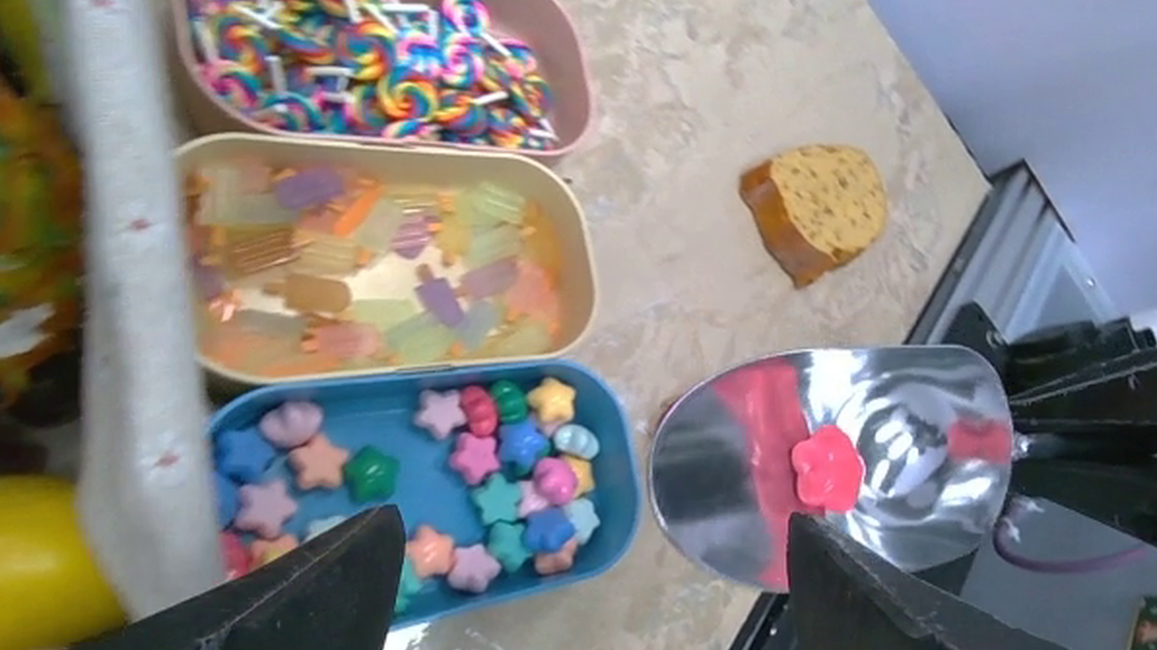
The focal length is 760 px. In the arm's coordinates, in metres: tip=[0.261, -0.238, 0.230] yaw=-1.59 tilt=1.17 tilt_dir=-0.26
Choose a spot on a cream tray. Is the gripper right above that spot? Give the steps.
Cream tray: at (585, 249)
Going straight down, the gripper lands at: (357, 567)
Error right in the image ≈ 0.086 m
Error up in the image ≈ 0.156 m
Image right, in the arm's axes = (cos(yaw), sin(yaw)) = (cos(-1.59), sin(-1.59)) = (-0.019, -1.000)
Image up, in the arm's axes = (-sin(yaw), cos(yaw)) = (1.000, -0.019)
Move = error right · image right + error up · image up = 0.086 · (-0.019, -1.000) + 0.156 · (1.000, -0.019) = (0.154, -0.089) m
Goal = tip + move = (0.261, -0.238) + (0.154, -0.089) = (0.415, -0.327) m
Length of the move = √(0.154² + (-0.089)²) = 0.178 m
Lined up (within 0.02 m)? 0.178 ≥ 0.02, so no
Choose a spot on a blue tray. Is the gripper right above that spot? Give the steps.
Blue tray: at (626, 513)
Going straight down, the gripper lands at: (357, 567)
Error right in the image ≈ 0.117 m
Error up in the image ≈ 0.028 m
Image right, in the arm's axes = (cos(yaw), sin(yaw)) = (cos(-1.59), sin(-1.59)) = (-0.019, -1.000)
Image up, in the arm's axes = (-sin(yaw), cos(yaw)) = (1.000, -0.019)
Move = error right · image right + error up · image up = 0.117 · (-0.019, -1.000) + 0.028 · (1.000, -0.019) = (0.026, -0.118) m
Goal = tip + move = (0.261, -0.238) + (0.026, -0.118) = (0.287, -0.356) m
Length of the move = √(0.026² + (-0.118)²) = 0.121 m
Lined up (within 0.02 m)? 0.121 ≥ 0.02, so no
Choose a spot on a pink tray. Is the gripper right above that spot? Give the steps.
Pink tray: at (577, 74)
Going straight down, the gripper lands at: (357, 567)
Error right in the image ≈ 0.081 m
Error up in the image ≈ 0.258 m
Image right, in the arm's axes = (cos(yaw), sin(yaw)) = (cos(-1.59), sin(-1.59)) = (-0.019, -1.000)
Image up, in the arm's axes = (-sin(yaw), cos(yaw)) = (1.000, -0.019)
Move = error right · image right + error up · image up = 0.081 · (-0.019, -1.000) + 0.258 · (1.000, -0.019) = (0.256, -0.086) m
Goal = tip + move = (0.261, -0.238) + (0.256, -0.086) = (0.517, -0.324) m
Length of the move = √(0.256² + (-0.086)²) = 0.270 m
Lined up (within 0.02 m)? 0.270 ≥ 0.02, so no
